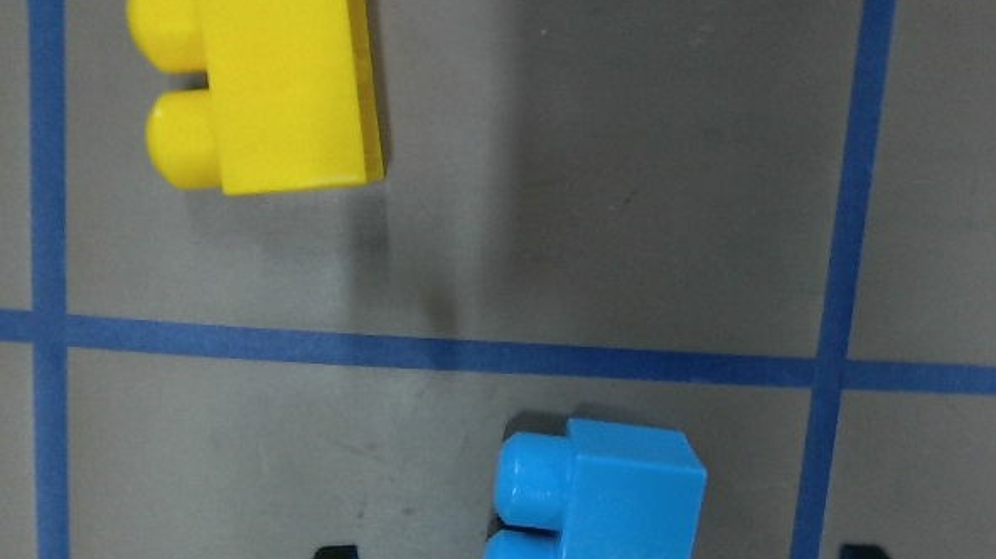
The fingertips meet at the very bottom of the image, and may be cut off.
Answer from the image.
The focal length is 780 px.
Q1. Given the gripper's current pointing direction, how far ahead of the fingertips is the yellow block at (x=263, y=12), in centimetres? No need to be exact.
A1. Roughly 4 centimetres

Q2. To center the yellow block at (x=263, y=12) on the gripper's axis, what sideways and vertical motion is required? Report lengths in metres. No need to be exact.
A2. 0.08 metres left; 0.12 metres up

